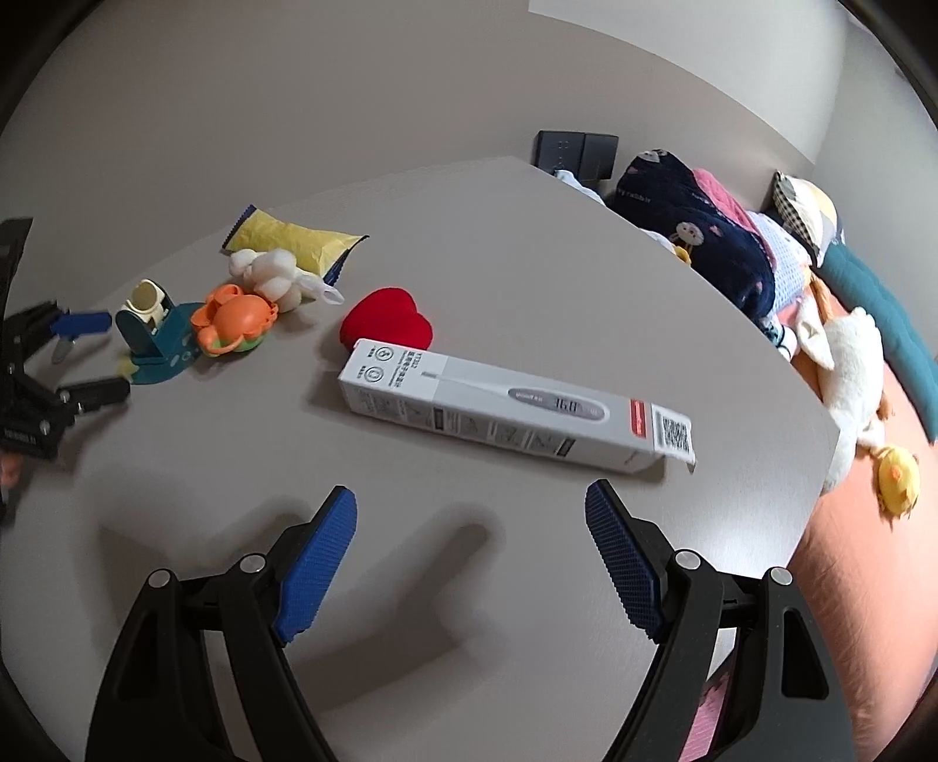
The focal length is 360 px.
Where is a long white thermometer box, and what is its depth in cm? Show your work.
Pixel: (516, 405)
Opposite edges: (510, 450), (527, 373)
Size in the image = sqrt((527 - 510)^2 + (450 - 373)^2) = 79 px
Actual size ≈ 3.5 cm
Distance = focal length * actual size / size in the image = 360 * 3.5 / 79 = 15.9 cm
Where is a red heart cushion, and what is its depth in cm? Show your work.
Pixel: (387, 323)
Opposite edges: (341, 321), (425, 318)
Size in the image = sqrt((425 - 341)^2 + (321 - 318)^2) = 84 px
Actual size ≈ 4.4 cm
Distance = focal length * actual size / size in the image = 360 * 4.4 / 84 = 18.9 cm
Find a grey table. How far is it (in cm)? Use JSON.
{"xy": [528, 247], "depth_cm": 26.4}
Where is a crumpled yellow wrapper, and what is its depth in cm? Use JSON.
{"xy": [294, 241], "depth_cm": 21.8}
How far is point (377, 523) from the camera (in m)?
0.141
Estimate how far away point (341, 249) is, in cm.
22.4
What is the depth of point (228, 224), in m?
0.283
